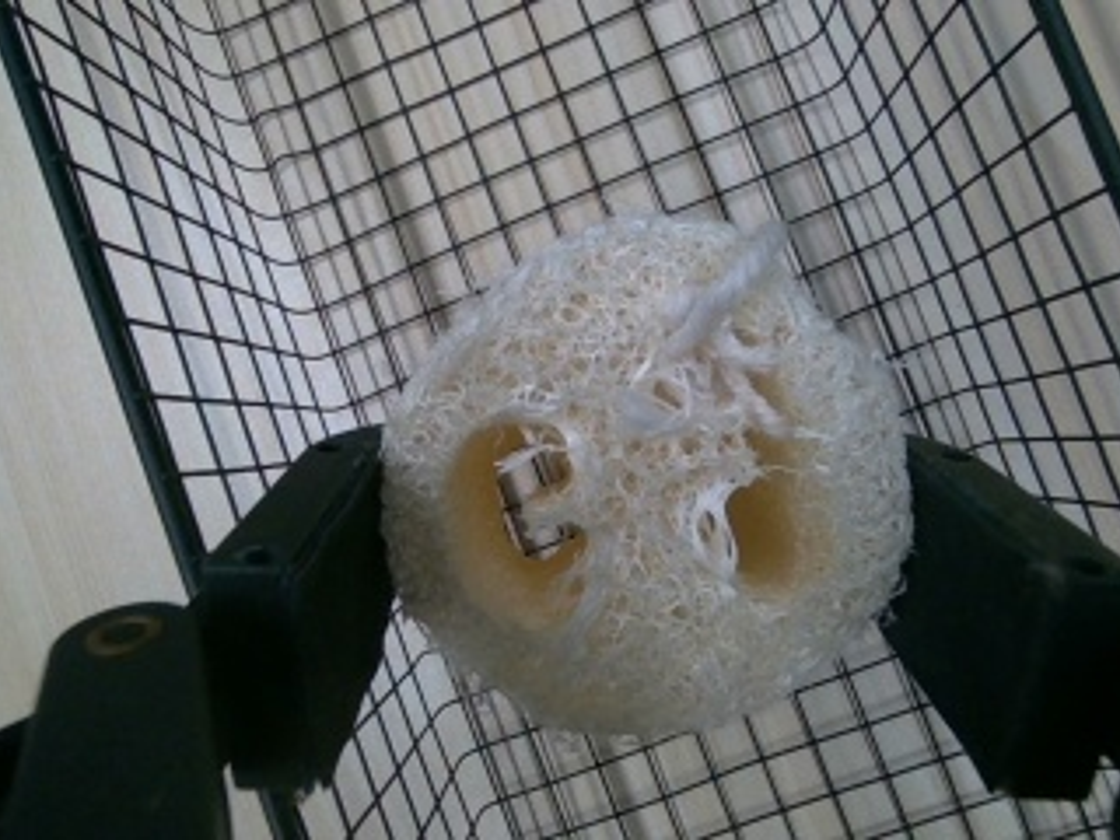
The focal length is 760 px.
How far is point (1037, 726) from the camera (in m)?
0.067
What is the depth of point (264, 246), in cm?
19.8
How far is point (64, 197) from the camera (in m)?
0.117
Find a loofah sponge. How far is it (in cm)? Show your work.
Pixel: (645, 526)
Opposite edges: (438, 640), (841, 337)
Size in the image = sqrt((841 - 438)**2 + (640 - 337)**2) = 504 px
Actual size ~ 5.1 cm
Depth = focal length * actual size / size in the image = 760 * 5.1 / 504 = 7.7 cm
